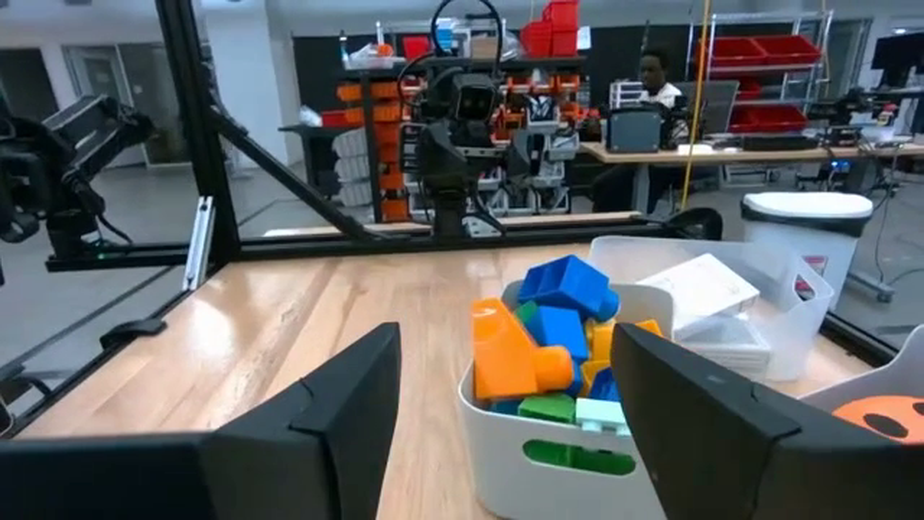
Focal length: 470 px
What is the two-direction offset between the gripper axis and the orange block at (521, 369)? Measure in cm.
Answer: Right: 2.3 cm / down: 10.1 cm.
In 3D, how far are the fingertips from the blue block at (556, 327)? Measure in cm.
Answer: 20.5 cm.
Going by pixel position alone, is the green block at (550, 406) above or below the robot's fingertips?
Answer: Below.
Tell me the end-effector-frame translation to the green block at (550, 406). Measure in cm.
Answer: Right: 3.7 cm / down: 11.0 cm / forward: 11.9 cm.
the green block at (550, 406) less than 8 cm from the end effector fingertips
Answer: No.
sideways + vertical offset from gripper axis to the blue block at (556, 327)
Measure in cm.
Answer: Right: 4.9 cm / down: 9.2 cm.
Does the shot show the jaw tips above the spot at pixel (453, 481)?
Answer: Yes.
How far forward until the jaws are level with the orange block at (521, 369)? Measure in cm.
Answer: 14.2 cm.
